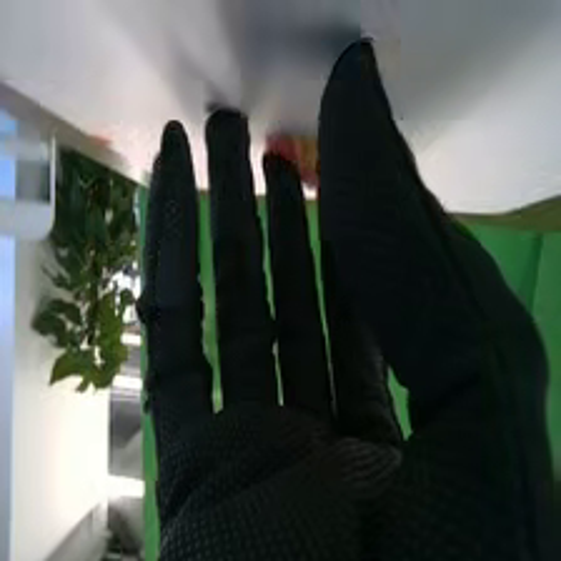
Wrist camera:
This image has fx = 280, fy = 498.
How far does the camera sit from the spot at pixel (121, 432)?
From the viewpoint of this photo, the spot at pixel (121, 432) is 3.55 meters away.
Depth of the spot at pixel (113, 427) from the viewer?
The depth of the spot at pixel (113, 427) is 3.54 meters.
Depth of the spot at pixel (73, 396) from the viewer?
The spot at pixel (73, 396) is at a depth of 2.75 meters.
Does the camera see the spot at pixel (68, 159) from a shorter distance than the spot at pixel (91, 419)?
yes
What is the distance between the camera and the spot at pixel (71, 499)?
Measured from the camera, the spot at pixel (71, 499) is 2.83 meters away.
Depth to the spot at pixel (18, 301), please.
The image puts the spot at pixel (18, 301) at a depth of 2.16 meters.
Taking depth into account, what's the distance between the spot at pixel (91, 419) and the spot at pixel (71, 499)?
The direct distance between the spot at pixel (91, 419) and the spot at pixel (71, 499) works out to 0.45 meters.
